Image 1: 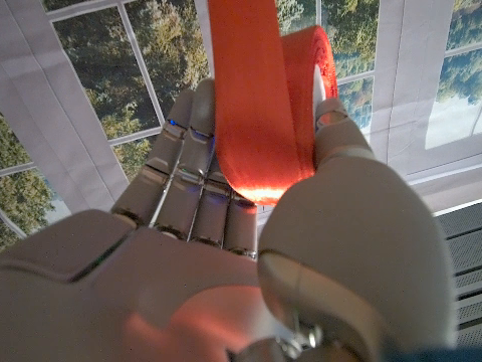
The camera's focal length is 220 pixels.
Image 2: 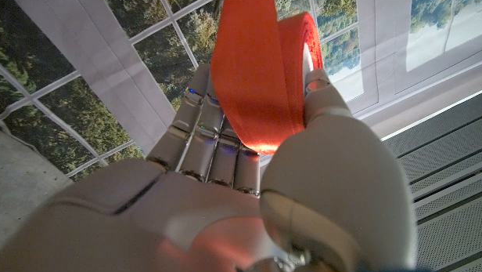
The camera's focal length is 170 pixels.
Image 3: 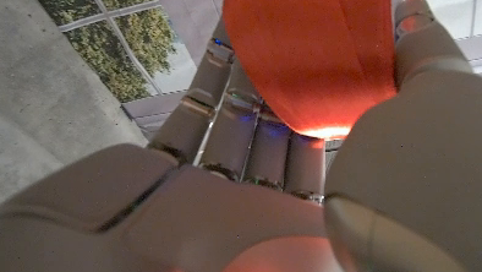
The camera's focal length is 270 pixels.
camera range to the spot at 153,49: 26.3 inches
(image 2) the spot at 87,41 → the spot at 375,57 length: 30.7 inches
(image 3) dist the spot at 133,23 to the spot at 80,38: 5.5 inches
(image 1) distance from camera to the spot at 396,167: 23.0 inches
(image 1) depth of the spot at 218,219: 4.4 inches
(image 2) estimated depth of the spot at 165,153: 3.8 inches
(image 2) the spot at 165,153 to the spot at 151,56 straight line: 17.5 inches
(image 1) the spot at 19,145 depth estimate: 17.2 inches
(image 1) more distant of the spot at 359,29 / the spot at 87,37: the spot at 359,29
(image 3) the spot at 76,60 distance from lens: 30.1 inches
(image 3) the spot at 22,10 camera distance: 28.1 inches
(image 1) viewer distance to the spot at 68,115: 16.8 inches
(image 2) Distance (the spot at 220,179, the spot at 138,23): 18.6 inches
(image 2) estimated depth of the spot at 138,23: 16.7 inches
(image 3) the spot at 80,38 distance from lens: 27.2 inches
